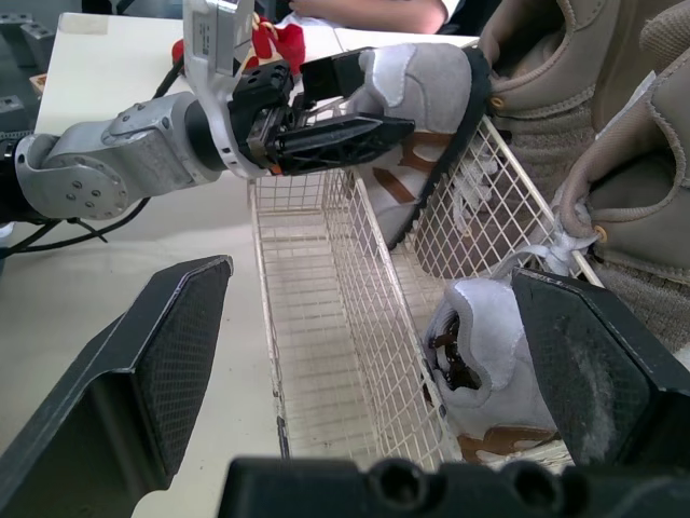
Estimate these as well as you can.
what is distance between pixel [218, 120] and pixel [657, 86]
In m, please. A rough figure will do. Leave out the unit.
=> 0.20
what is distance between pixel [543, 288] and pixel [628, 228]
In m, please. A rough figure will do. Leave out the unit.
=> 0.08
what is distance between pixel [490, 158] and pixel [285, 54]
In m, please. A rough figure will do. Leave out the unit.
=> 0.36
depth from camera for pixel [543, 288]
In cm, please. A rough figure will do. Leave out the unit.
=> 9
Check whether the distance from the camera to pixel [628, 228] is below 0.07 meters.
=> no
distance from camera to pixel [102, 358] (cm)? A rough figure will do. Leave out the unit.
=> 6
